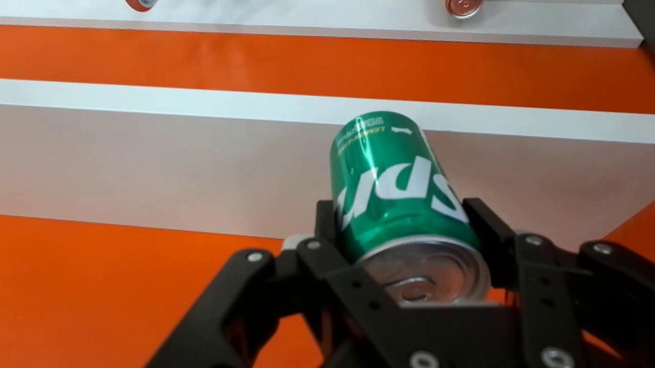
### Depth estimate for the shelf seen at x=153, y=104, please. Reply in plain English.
Along the camera's viewing axis, the shelf seen at x=153, y=104 is 27.1 cm out.

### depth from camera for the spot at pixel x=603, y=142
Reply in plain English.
The range from the camera to the spot at pixel x=603, y=142 is 24.6 cm.

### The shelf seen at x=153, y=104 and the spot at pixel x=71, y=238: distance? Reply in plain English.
The actual distance between the shelf seen at x=153, y=104 and the spot at pixel x=71, y=238 is close to 27.3 cm.

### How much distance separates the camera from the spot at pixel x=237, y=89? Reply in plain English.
The distance between the lens and the spot at pixel x=237, y=89 is 60.1 cm.

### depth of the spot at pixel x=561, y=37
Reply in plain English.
From the viewpoint of this photo, the spot at pixel x=561, y=37 is 63.4 cm away.

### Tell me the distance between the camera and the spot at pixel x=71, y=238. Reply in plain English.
From the look of it, the spot at pixel x=71, y=238 is 44.0 cm from the camera.

